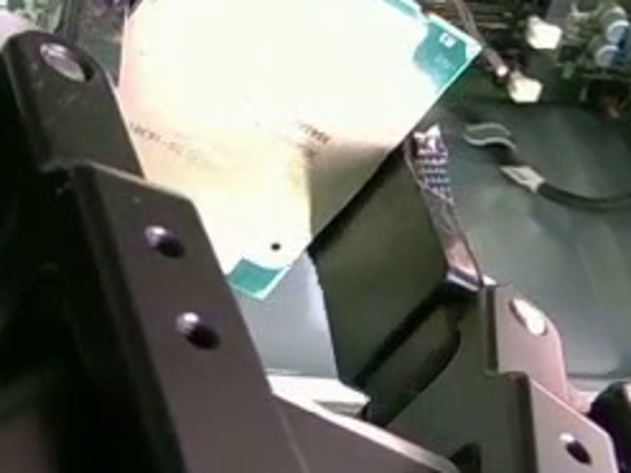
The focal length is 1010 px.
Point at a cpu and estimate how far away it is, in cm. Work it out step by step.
Location: (283, 82)
Opposite edges: (128, 16), (371, 175)
Span in the image = √((371 - 128)² + (175 - 16)²) = 290 px
Physical span ≈ 4.3 cm
Distance from the camera = focal length · physical span / span in the image = 1010 · 4.3 / 290 = 15.0 cm
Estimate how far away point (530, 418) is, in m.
0.101
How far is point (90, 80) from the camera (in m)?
0.117
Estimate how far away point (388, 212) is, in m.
0.148
